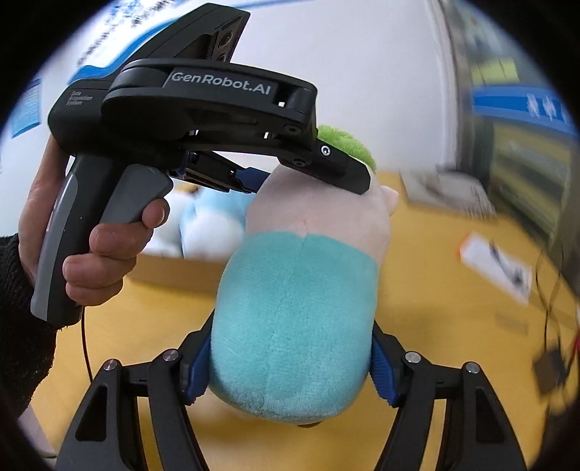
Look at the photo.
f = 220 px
In terms of distance from the camera, does pixel x=204, y=340 exceed pixel x=118, y=327?
Answer: no
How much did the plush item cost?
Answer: I can't tell its price from the photo.
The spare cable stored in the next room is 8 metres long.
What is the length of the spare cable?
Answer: The spare cable is 8 metres long.
what is distance of pixel x=321, y=76 to the camera
Reply in plain English.
Answer: The distance between the lens and pixel x=321, y=76 is 0.721 m.
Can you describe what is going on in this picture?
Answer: A person's hand holds a black gripper over a yellowish tabletop, with a soft plush item in front of the camera. More items and a white panel are blurred in the background.
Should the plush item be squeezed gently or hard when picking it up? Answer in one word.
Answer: Gently
